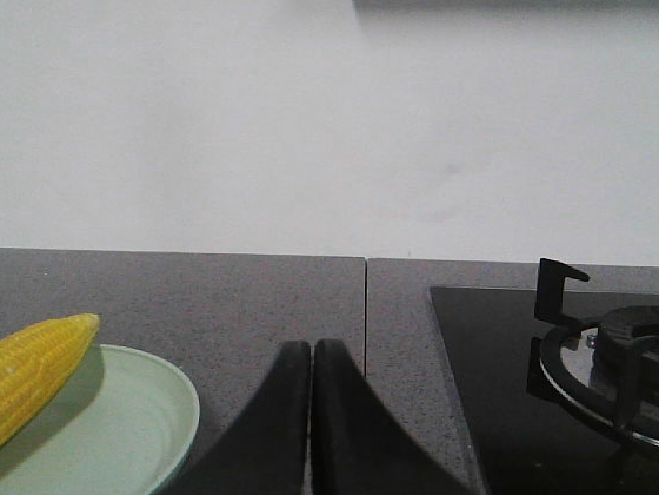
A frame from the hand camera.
A straight line from the green plate seen at (137, 433) to the stove burner seen at (626, 362) would be 10.7 in long.
A straight line from the surface at (523, 216) to the surface at (311, 203) would be 9.0 in long.
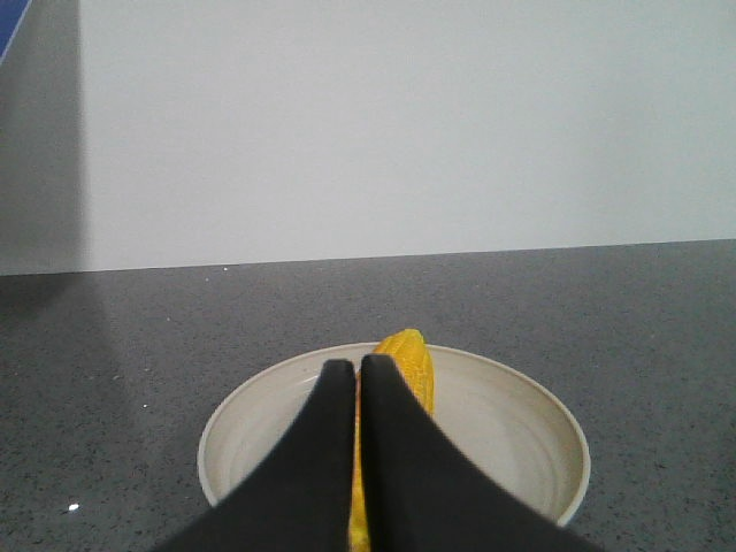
A straight line from the surface at (309, 437) to the beige plate seen at (516, 404) would be 11.0 in long.
A straight line from the surface at (153, 380) to the surface at (385, 219) would be 13.5 in long.
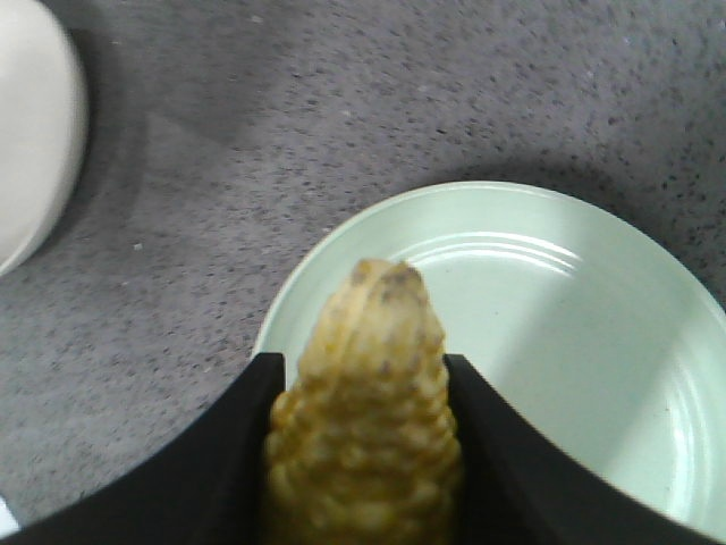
A straight line from the cob seen at (363, 421) to the green plate seen at (590, 329) would be 5.6 in long.
A straight line from the surface at (196, 262) to the surface at (281, 450) would be 8.7 in long.
